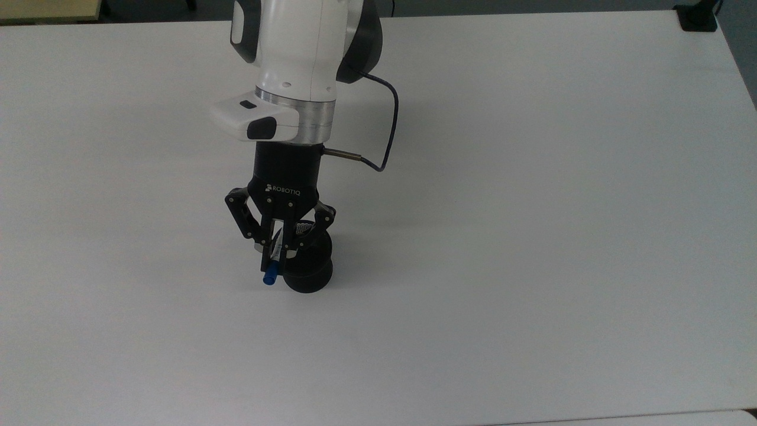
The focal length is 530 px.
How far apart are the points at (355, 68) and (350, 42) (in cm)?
3.5
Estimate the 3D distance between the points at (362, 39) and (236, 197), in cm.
24.0
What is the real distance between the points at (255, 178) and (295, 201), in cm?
5.3
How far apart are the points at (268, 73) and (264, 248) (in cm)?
21.3
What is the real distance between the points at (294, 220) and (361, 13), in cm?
26.1
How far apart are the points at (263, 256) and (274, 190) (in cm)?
8.9
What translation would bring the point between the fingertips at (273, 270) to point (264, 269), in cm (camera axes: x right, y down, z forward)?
-0.9, -0.2, -1.2
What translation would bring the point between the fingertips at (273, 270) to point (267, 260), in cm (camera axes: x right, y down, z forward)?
-0.6, -1.3, -0.8
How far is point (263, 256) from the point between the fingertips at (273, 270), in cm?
2.8
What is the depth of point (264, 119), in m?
0.530
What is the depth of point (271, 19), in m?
0.524
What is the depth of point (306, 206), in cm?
62.0
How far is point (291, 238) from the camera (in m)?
0.636
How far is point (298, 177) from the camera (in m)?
0.585
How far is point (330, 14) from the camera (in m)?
0.519
